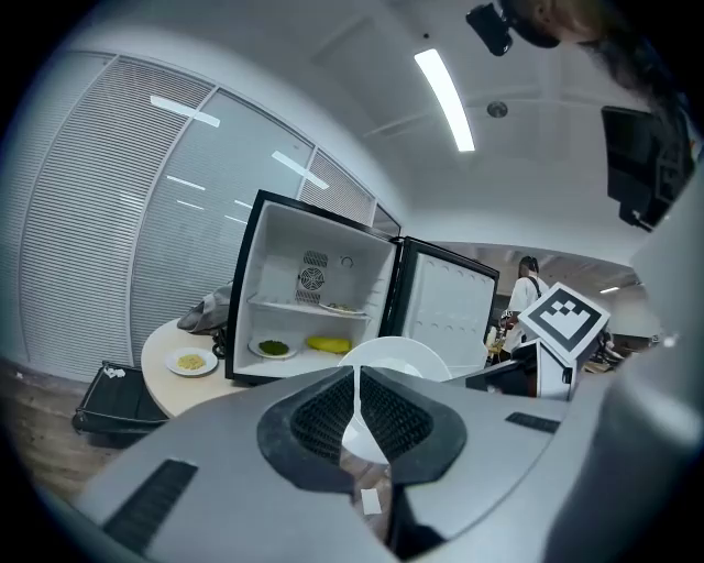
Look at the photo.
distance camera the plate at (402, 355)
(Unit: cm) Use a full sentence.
In this image, the depth of the plate at (402, 355) is roughly 19.5 centimetres.

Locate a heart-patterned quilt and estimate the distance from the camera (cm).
I can't see the heart-patterned quilt here.

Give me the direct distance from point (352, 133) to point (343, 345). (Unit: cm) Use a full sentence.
The straight-line distance between point (352, 133) and point (343, 345) is 242.1 centimetres.

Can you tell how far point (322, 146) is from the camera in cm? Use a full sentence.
From where the picture was taken, point (322, 146) is about 144.3 centimetres away.

